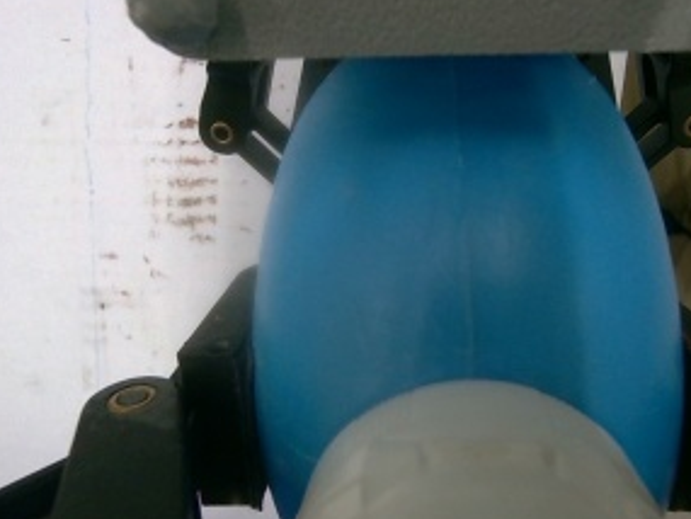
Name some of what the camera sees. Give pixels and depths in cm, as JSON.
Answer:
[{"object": "blue bottle", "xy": [466, 236], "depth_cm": 6.3}, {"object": "pale cap", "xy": [478, 481], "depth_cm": 4.9}]

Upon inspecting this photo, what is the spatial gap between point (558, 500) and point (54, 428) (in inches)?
14.96

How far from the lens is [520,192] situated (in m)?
0.063

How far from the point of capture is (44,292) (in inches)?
13.32

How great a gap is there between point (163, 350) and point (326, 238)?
0.294 m

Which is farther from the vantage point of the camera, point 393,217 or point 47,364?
point 47,364

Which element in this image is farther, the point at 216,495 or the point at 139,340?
the point at 139,340

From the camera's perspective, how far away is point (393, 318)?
6.3 centimetres

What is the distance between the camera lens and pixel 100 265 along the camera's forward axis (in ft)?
1.084

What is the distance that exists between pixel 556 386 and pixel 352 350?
0.082ft

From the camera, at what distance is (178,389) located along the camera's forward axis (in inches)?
3.02

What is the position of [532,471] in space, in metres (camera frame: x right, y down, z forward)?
(0.018, 0.020, 0.049)

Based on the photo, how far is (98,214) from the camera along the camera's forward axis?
325mm

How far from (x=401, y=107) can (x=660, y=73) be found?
0.064 m

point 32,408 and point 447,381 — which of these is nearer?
point 447,381

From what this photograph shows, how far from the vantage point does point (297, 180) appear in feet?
0.240

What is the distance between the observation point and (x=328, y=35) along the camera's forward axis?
42 millimetres

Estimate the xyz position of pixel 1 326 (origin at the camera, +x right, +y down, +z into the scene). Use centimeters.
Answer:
(-21.5, 4.2, 34.6)
